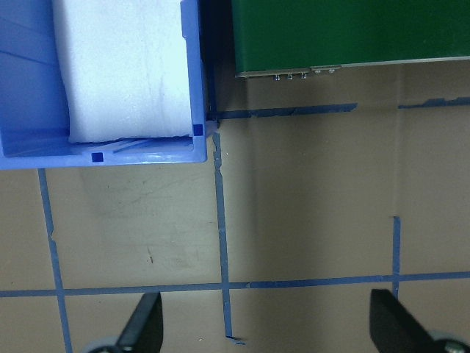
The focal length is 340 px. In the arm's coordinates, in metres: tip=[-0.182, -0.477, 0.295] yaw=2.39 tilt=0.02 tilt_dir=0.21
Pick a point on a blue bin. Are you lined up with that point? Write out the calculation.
Blue bin: pixel (33, 101)
Where the gripper would land: (250, 191)
Error right in the picture ≈ -0.232 m
Error up in the picture ≈ 0.116 m
Picture right, in the arm's axes = (cos(yaw), sin(yaw)) = (cos(2.39), sin(2.39)) = (-0.731, 0.683)
Picture up, in the arm's axes = (-sin(yaw), cos(yaw)) = (-0.683, -0.731)
Move = error right × picture right + error up × picture up = -0.232 × (-0.731, 0.683) + 0.116 × (-0.683, -0.731) = (0.090, -0.243) m
New position = tip + move = (-0.182, -0.477) + (0.090, -0.243) = (-0.092, -0.720) m
Distance to move = √(0.090² + (-0.243)²) = 0.259 m
Lined up (within 0.02 m)? 0.259 ≥ 0.02, so no
